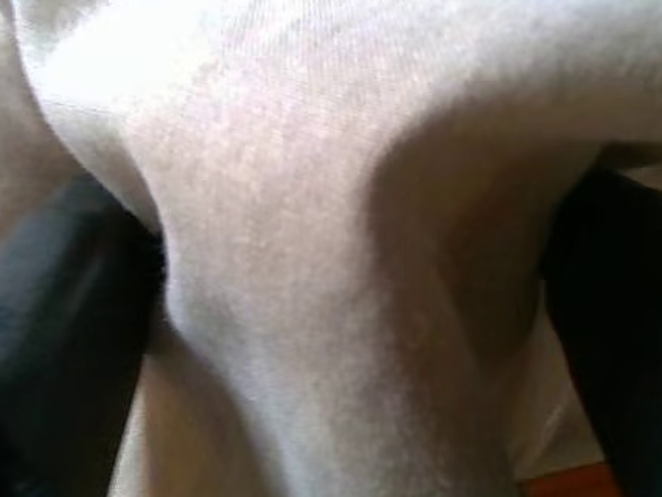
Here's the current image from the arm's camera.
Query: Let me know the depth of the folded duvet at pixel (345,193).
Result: roughly 0.05 metres
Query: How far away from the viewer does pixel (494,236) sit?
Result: roughly 0.07 metres
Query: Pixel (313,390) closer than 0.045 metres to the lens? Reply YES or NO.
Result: NO
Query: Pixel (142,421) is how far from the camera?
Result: roughly 0.09 metres
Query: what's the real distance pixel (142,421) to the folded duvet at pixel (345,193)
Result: roughly 0.05 metres
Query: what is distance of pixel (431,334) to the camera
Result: roughly 0.06 metres
